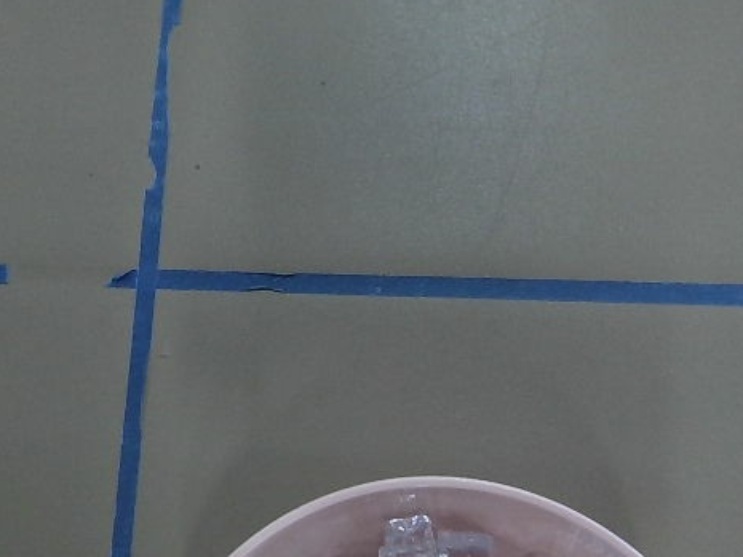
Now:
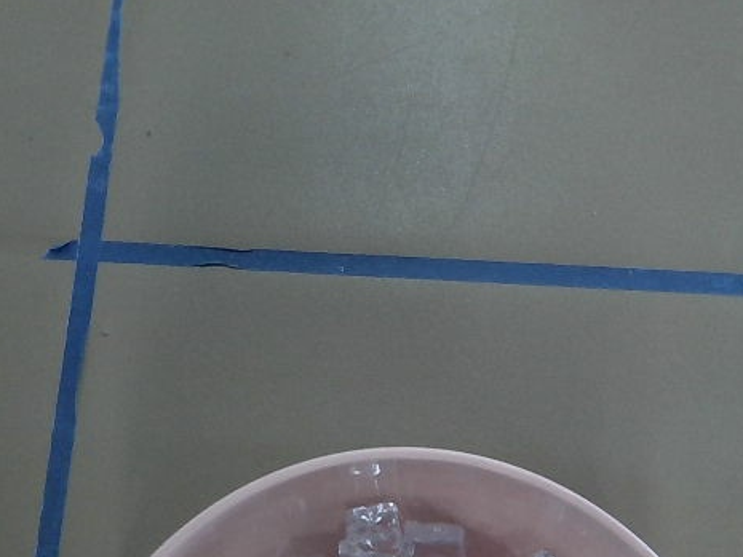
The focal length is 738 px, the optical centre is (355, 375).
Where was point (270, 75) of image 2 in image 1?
[308, 105]
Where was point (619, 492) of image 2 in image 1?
[642, 497]
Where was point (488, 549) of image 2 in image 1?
[515, 555]
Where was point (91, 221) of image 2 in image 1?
[148, 250]
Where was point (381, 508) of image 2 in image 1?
[416, 520]
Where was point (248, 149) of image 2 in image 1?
[289, 178]
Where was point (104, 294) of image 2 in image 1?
[162, 319]
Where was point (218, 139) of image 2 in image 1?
[261, 169]
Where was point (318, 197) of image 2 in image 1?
[356, 221]
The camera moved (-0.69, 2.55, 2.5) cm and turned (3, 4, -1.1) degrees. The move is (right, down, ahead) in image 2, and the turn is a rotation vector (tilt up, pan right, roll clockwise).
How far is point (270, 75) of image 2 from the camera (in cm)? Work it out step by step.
Match in image 1: (308, 105)
Lens distortion: small
Without the rotation = (308, 105) rotated by (-3, -4, 1.1) degrees = (262, 145)
Disparity in y = 145 − 75 = 70 px
Pixels from centre = 145 − 375 = -230 px
Depth = (focal length × move down − pixels from centre × move ahead) ÷ disparity = (738 × 2.55 − (-230) × 2.5) ÷ 70 = (1881.9 − (-575)) ÷ 70 = 2456.9 ÷ 70 = 35.1 cm
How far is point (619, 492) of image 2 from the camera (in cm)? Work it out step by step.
Match in image 1: (642, 497)
Lens distortion: small
Without the rotation = (642, 497) rotated by (-3, -4, 1.1) degrees = (584, 539)
Disparity in y = 539 − 492 = 47 px
Pixels from centre = 539 − 375 = 164 px
Depth = (focal length × move down − pixels from centre × move ahead) ÷ disparity = (738 × 2.55 − 164 × 2.5) ÷ 47 = (1881.9 − 410) ÷ 47 = 1471.9 ÷ 47 = 31.3 cm
